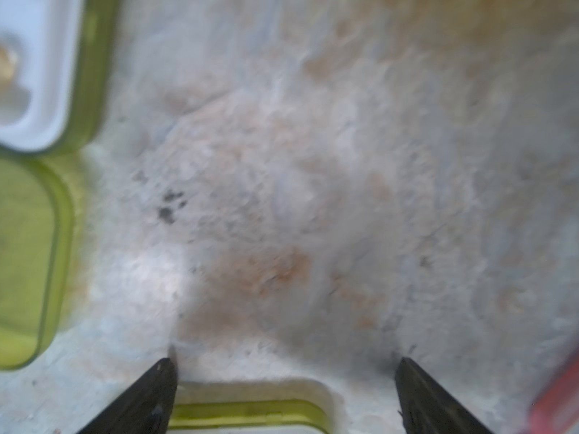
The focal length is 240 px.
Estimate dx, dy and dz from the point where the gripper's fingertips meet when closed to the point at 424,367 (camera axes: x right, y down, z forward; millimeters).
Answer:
(57, 1, 4)

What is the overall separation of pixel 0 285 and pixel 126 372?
53 millimetres

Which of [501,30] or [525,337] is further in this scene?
[525,337]

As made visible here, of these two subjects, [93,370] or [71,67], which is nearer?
[71,67]

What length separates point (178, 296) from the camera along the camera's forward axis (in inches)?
3.44

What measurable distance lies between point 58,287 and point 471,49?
15.2 centimetres

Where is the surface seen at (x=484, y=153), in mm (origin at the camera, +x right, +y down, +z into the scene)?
(62, -19, 81)

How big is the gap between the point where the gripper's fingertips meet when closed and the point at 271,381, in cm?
1.0

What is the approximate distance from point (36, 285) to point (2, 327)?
0.03 meters

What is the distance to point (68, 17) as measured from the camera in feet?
0.21

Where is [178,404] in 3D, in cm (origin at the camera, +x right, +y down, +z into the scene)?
(-4.7, 7.3, 9.7)

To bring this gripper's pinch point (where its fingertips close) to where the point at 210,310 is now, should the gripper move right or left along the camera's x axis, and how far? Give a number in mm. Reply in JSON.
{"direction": "left", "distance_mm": 27}

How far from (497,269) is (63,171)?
5.93 inches

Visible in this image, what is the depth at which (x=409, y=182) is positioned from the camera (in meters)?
0.08

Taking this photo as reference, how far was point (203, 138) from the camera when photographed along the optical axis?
7.6 cm

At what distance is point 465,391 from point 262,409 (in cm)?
8.3

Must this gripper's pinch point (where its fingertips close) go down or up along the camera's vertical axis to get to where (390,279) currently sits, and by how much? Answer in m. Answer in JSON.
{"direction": "up", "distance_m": 0.034}

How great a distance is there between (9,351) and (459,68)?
18.4 centimetres

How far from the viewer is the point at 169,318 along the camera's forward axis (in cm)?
8.9

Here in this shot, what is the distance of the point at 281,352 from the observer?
94 mm

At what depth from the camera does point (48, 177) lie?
7.5cm

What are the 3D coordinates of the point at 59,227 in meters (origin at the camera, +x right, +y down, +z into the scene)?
(-0.077, 0.003, 0.079)

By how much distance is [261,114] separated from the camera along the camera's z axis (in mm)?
76

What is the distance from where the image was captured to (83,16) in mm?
65

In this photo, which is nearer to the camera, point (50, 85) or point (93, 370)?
point (50, 85)
